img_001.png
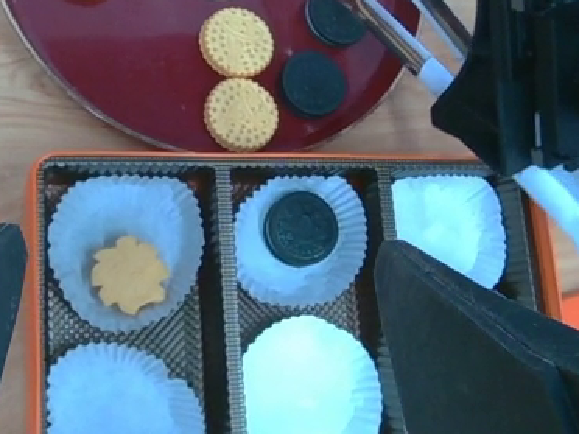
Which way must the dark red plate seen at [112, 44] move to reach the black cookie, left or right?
right

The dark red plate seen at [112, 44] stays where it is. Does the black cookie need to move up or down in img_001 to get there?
up

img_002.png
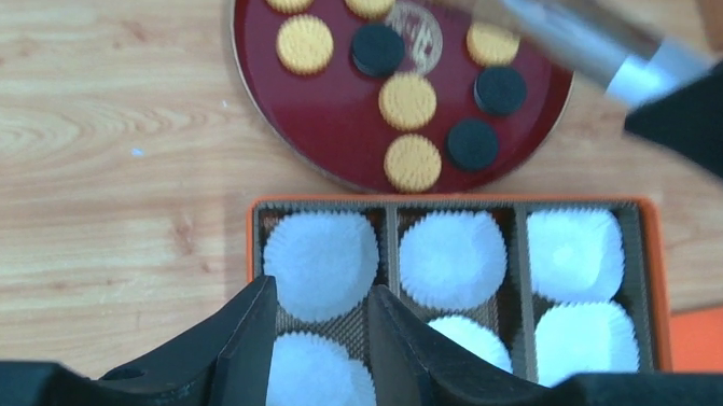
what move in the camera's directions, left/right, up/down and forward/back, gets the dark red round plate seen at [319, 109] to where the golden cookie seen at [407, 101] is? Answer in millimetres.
right: 75 millimeters, then up: 6 millimeters, then back: 3 millimeters

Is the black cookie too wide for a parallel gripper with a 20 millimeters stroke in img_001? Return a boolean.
true

